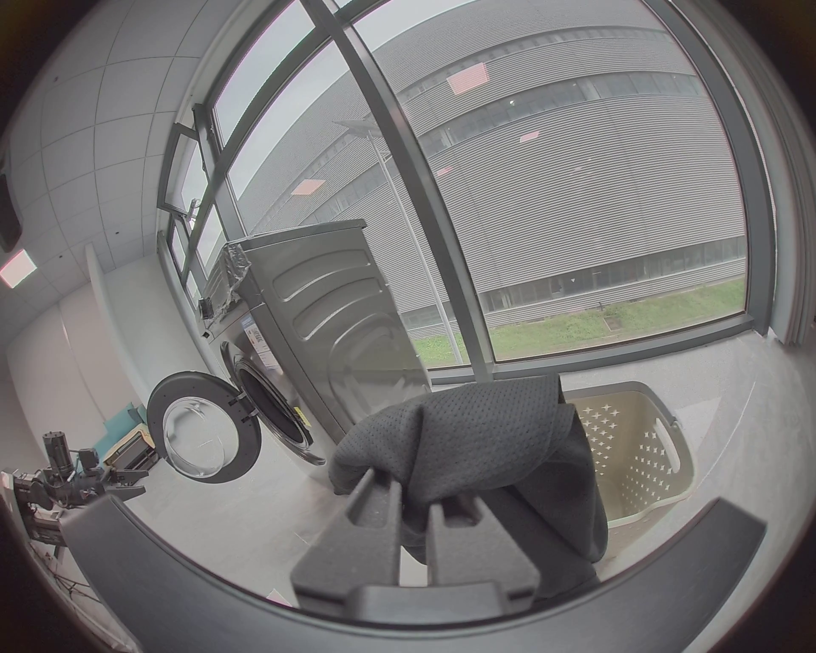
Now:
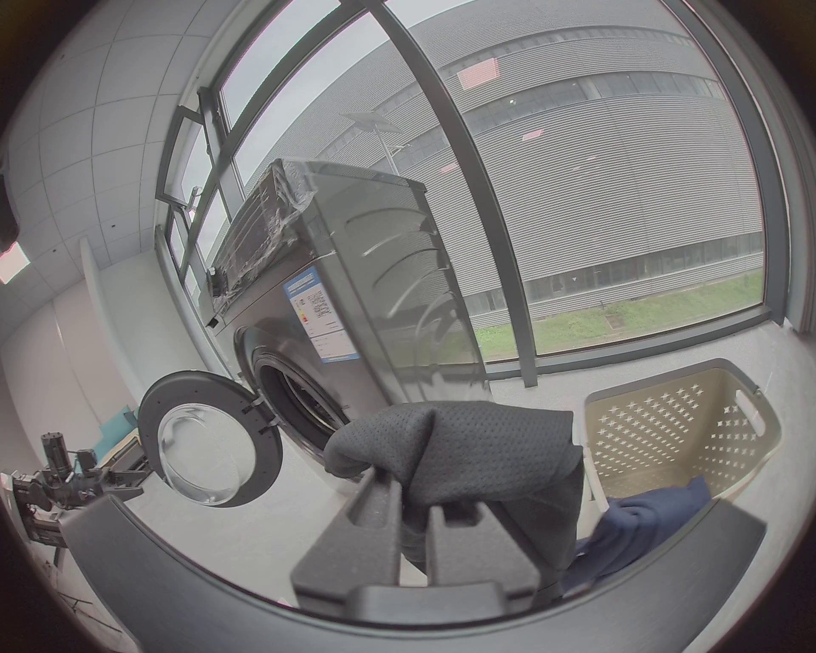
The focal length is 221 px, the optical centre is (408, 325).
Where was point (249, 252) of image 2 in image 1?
[221, 294]
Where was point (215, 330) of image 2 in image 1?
[208, 340]
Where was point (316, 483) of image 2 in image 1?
[292, 469]
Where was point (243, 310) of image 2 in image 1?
[223, 330]
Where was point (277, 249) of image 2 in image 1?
[231, 302]
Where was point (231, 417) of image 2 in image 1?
[221, 408]
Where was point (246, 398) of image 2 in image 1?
[231, 393]
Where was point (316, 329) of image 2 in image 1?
[259, 349]
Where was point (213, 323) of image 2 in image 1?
[206, 335]
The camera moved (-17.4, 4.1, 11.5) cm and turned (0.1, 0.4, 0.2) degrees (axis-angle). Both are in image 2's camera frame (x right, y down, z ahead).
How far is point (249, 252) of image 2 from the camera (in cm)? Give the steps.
Same point in image 1: (221, 294)
Lens distortion: too large to triangulate
Depth by eye: about 23.6 cm
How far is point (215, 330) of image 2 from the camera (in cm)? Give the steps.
Same point in image 1: (208, 340)
Lens distortion: too large to triangulate
Depth by eye: about 48.2 cm
